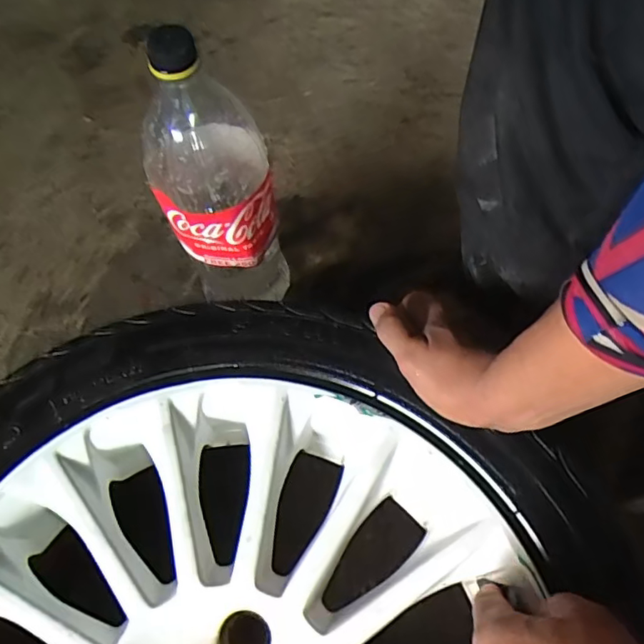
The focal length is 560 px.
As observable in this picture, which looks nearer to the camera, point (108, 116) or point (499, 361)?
point (499, 361)

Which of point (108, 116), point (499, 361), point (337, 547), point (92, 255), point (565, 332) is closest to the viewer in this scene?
point (565, 332)

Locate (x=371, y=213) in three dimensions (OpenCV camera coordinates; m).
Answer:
(0.061, -0.135, 0.692)

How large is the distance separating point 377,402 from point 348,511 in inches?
3.09

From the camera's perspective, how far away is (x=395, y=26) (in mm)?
807

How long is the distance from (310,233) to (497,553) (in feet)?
1.473

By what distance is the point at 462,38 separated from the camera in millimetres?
832

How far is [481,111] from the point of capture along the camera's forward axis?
1.114 feet

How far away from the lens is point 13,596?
14.51 inches

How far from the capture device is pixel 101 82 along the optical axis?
2.731 feet

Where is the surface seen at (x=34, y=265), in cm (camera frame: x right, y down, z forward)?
(-35.7, -7.1, 69.5)

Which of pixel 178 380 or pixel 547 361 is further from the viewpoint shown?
pixel 178 380

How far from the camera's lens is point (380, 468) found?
39.0 cm

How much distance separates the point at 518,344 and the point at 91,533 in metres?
0.306

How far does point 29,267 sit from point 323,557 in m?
0.532

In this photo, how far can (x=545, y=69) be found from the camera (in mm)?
261

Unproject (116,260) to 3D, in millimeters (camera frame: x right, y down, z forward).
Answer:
(-250, -74, 681)

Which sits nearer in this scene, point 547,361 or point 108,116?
point 547,361

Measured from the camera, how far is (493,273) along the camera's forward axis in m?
0.433

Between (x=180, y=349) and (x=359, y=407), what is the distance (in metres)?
0.141

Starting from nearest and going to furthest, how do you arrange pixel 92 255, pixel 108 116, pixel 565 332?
pixel 565 332
pixel 92 255
pixel 108 116

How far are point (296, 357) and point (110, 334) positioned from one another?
144mm

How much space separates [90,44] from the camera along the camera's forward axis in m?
0.886
